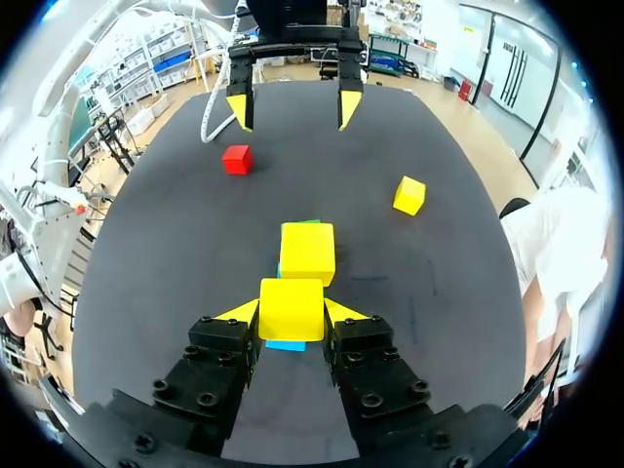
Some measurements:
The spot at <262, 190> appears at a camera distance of 25.4 cm.
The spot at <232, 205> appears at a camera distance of 24.4 cm.
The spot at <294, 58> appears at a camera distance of 276.1 cm.
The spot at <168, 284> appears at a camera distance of 19.1 cm.
